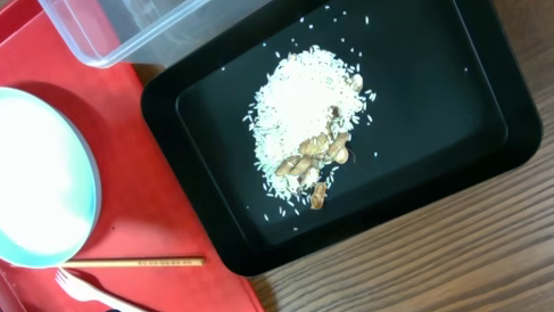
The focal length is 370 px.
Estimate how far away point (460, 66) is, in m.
0.286
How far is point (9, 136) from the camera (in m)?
0.377
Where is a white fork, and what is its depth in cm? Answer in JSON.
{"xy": [79, 289], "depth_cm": 40.6}
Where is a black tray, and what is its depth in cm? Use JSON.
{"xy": [453, 132], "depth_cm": 29.8}
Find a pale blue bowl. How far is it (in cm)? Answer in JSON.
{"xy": [79, 199], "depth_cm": 37.8}
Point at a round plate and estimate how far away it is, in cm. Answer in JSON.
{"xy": [21, 173], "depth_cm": 38.5}
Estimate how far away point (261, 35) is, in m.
0.302
